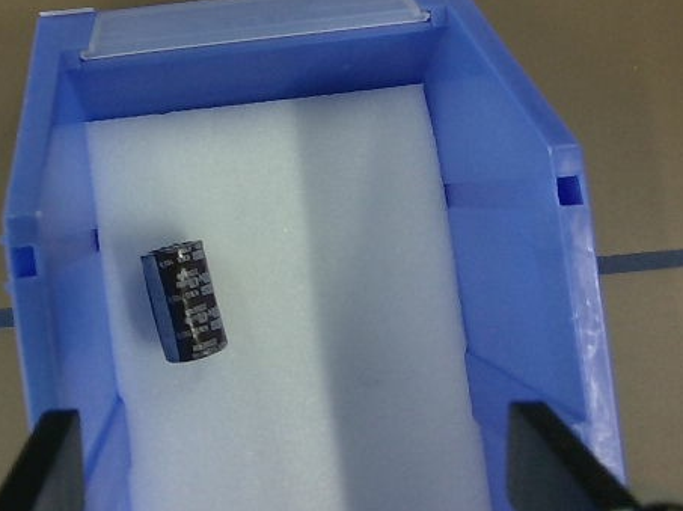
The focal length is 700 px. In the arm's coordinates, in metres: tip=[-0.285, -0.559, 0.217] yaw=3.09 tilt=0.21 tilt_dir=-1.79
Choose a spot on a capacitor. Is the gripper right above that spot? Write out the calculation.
Capacitor: pixel (192, 332)
Going straight down, the gripper lands at: (248, 318)
Gap right in the image ≈ -0.029 m
Gap up in the image ≈ -0.002 m
Image right, in the arm's axes = (cos(yaw), sin(yaw)) = (cos(3.09), sin(3.09)) = (-0.999, 0.052)
Image up, in the arm's axes = (-sin(yaw), cos(yaw)) = (-0.052, -0.999)
Move = gap right · image right + gap up · image up = -0.029 · (-0.999, 0.052) + (-0.002) · (-0.052, -0.999) = (0.029, 0.000) m
Target = tip + move = (-0.285, -0.559) + (0.029, 0.000) = (-0.256, -0.559) m
Length of the move = √(0.029² + 0.000²) = 0.029 m
Lined up (within 0.02 m)? 0.029 ≥ 0.02, so no
